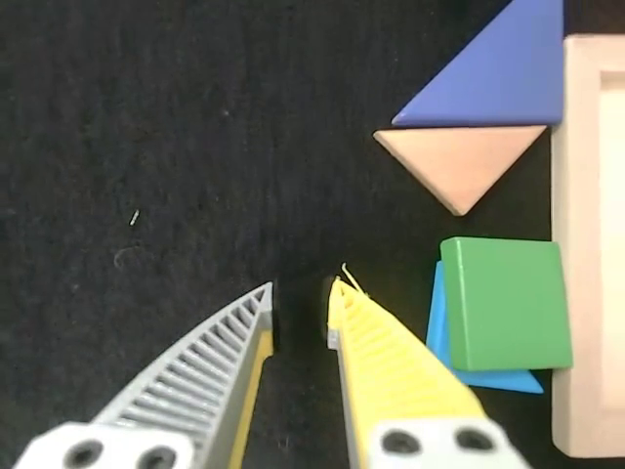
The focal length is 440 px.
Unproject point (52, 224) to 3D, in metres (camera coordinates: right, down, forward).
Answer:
(-0.074, -0.001, 0.133)

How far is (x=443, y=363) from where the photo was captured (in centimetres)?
12.6

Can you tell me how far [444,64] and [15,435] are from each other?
0.171 metres

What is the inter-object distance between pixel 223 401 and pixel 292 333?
51mm

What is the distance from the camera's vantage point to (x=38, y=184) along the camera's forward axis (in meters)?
0.133

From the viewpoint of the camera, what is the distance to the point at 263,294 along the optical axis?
119 mm

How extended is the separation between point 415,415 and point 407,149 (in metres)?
0.072

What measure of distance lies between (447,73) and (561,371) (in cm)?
9.3

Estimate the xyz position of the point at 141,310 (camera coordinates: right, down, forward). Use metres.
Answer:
(-0.048, 0.024, 0.134)

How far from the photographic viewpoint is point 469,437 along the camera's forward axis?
0.075 m

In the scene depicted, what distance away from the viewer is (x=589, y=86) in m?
0.126

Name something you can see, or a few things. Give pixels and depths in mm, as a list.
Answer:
- blue triangle [503, 79]: 127 mm
- tan triangle [459, 161]: 125 mm
- green square [503, 304]: 122 mm

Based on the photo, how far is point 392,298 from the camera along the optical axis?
13.4 centimetres

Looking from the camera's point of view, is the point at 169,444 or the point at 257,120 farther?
the point at 257,120

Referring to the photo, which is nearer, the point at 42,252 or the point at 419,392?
the point at 419,392

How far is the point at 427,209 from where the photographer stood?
0.436 ft

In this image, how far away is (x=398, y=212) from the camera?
0.436ft
